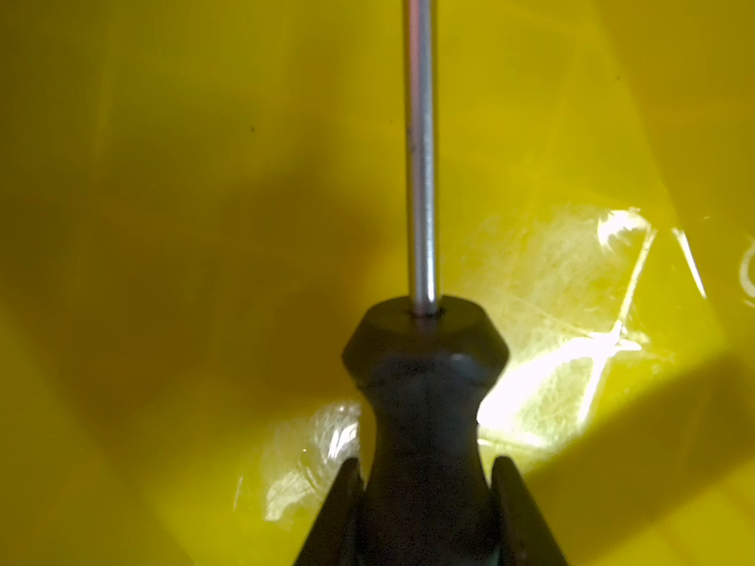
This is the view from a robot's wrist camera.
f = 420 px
1. in gripper frame, up/down to the metal shaft at (419, 70) in cm? No need to be exact. Answer in JSON. Positive means up.
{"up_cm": 8}
2. How far in front of the end effector tip, along its axis, is the metal shaft at (419, 70) in cm? No need to be exact. Answer in JSON.
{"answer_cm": 1}
